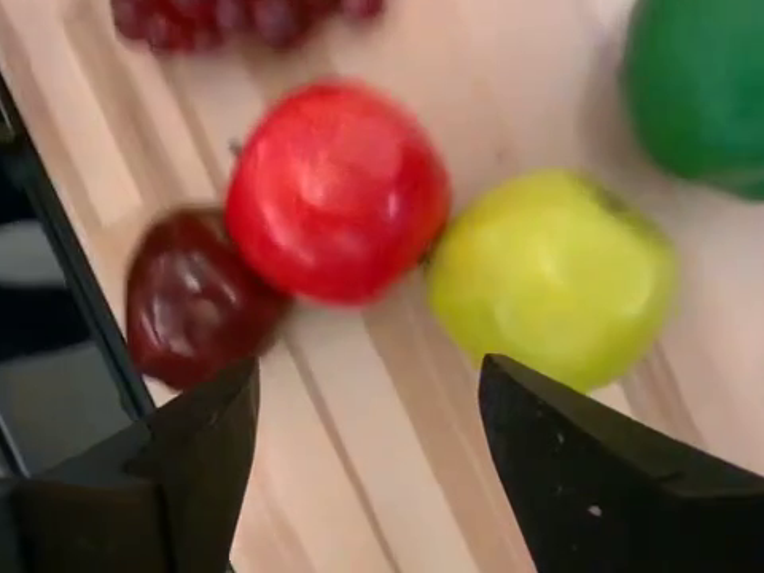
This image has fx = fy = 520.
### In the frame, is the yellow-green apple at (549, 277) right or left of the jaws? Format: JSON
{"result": "right"}

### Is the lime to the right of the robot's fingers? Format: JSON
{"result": true}

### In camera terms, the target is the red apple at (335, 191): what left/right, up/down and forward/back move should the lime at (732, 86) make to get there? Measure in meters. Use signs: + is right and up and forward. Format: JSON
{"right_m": -0.107, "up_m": -0.023, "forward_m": 0.028}

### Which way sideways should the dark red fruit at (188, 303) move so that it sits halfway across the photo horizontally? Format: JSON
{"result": "right"}

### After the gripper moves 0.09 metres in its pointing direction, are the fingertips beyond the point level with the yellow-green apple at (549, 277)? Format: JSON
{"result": true}

